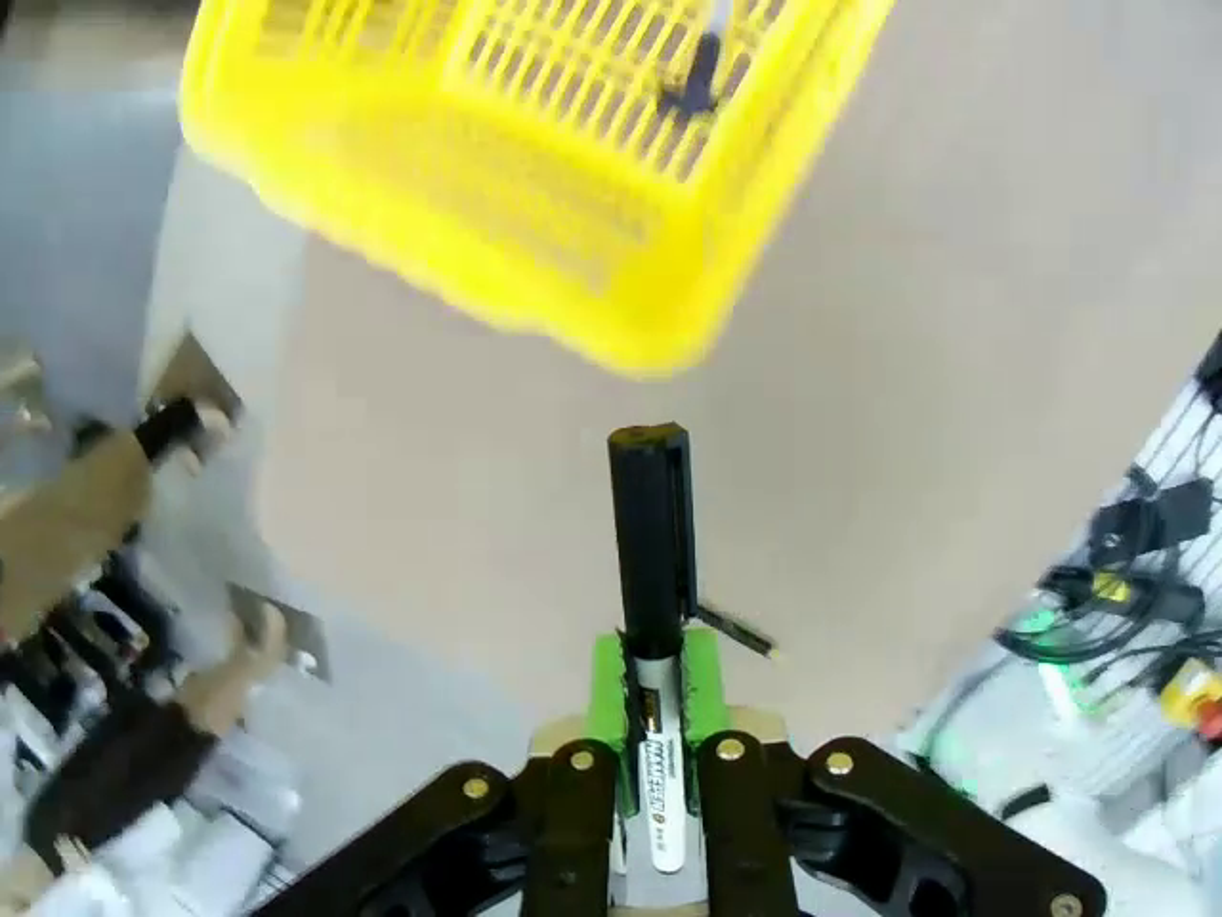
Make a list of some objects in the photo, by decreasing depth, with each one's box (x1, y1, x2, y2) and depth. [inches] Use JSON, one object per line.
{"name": "white and black marker", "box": [661, 0, 733, 120], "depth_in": 14.1}
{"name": "yellow plastic basket", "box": [181, 0, 894, 374], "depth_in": 13.8}
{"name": "white and black marker", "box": [609, 424, 695, 873], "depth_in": 4.9}

